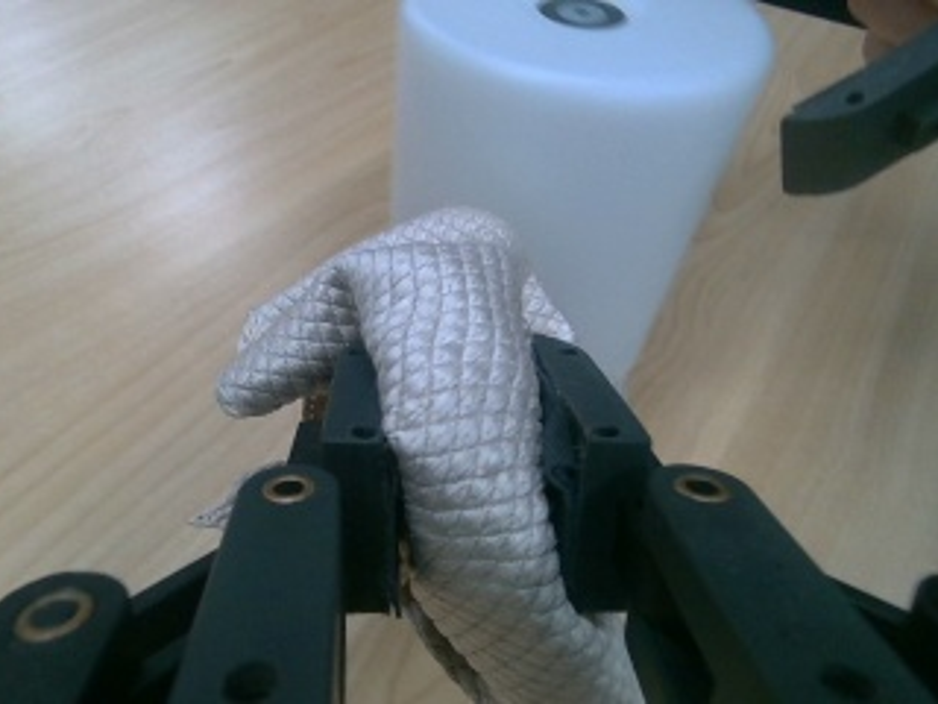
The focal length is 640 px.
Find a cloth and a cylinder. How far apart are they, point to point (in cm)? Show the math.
Cloth: pixel (461, 382), depth ≈ 8.1 cm
Cylinder: pixel (578, 162), depth ≈ 13.0 cm
Gap across the image ≈ 5.2 cm
Depth gap = 13.0 - 8.1 = 4.9 cm
Distance = √(gap across the image² + depth gap²) = √(5.2² + 4.9²) = 7.1 cm
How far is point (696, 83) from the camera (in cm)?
12.0
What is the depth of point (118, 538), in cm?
18.4
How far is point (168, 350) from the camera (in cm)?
22.9
